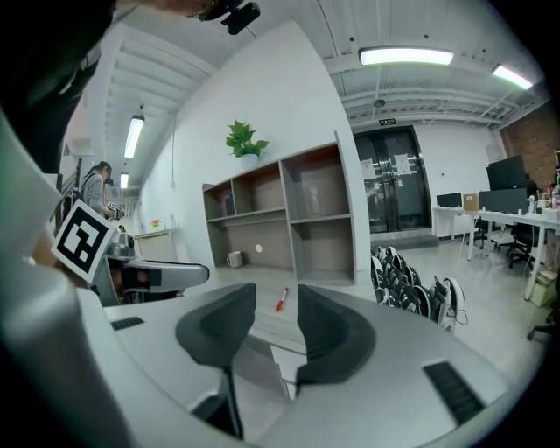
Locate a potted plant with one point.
(245, 140)
